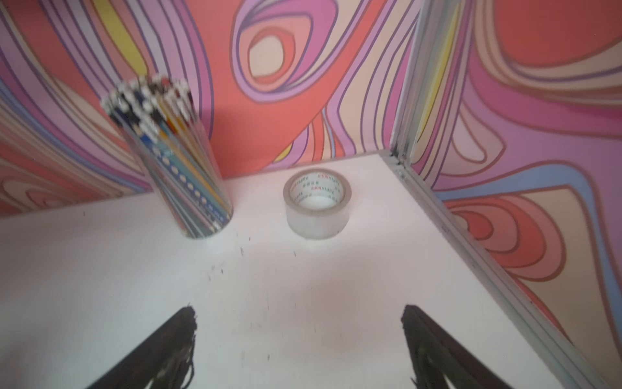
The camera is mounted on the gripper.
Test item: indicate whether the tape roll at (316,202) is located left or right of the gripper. Right
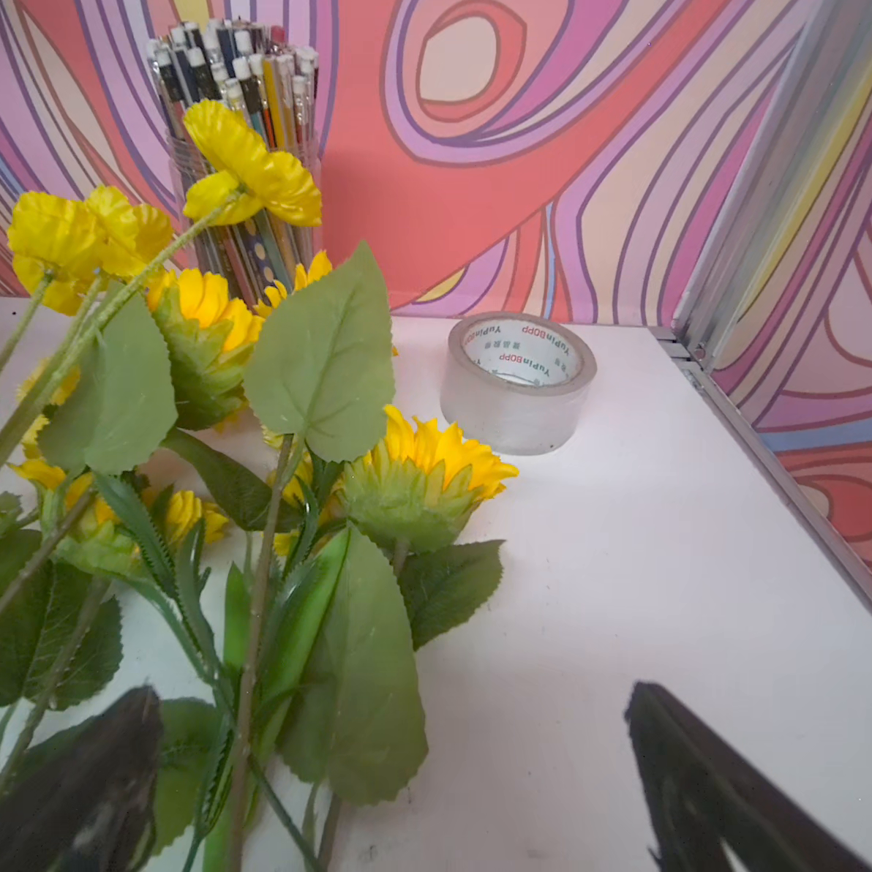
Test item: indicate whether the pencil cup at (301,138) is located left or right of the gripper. Left
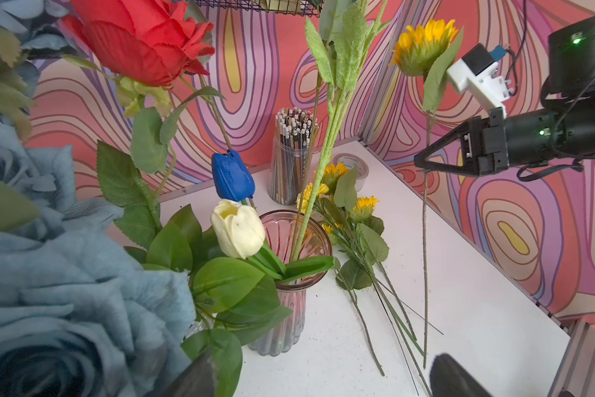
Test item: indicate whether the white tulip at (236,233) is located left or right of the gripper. Left
